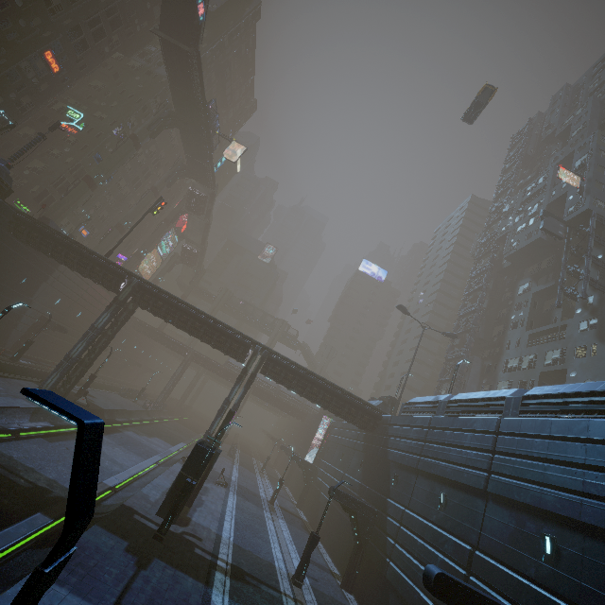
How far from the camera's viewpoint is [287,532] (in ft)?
80.7

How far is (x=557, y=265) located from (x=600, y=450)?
3668cm

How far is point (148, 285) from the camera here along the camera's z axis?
92.7 ft

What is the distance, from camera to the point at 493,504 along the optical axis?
13.5 metres

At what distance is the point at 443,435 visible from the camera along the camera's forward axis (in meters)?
18.7

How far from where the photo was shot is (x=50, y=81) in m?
36.0

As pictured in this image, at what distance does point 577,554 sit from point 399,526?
34.5 feet

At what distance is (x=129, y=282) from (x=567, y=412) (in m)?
32.6

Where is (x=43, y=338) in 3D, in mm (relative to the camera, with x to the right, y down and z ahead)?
(-34071, 4779, 39719)

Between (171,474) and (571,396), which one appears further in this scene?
(171,474)

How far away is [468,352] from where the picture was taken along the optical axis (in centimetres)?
4244

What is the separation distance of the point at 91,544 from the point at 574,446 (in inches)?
713

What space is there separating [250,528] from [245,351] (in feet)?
43.7

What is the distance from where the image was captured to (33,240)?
28391 millimetres

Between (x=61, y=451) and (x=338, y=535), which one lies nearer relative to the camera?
(x=61, y=451)

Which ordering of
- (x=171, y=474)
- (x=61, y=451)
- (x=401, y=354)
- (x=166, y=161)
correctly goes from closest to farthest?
(x=61, y=451) → (x=171, y=474) → (x=166, y=161) → (x=401, y=354)

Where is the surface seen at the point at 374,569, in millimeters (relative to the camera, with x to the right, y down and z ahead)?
(4456, 16456, 18641)

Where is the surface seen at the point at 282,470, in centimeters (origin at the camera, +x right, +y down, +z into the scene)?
(-385, 3177, 5728)

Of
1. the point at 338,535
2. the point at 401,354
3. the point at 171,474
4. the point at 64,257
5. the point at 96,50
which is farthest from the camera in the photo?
the point at 401,354

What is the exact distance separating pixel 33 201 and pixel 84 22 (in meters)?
22.1

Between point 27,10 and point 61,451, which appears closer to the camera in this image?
point 61,451

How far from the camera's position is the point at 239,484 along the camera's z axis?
3183 centimetres

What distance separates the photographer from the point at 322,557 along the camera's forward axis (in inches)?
917
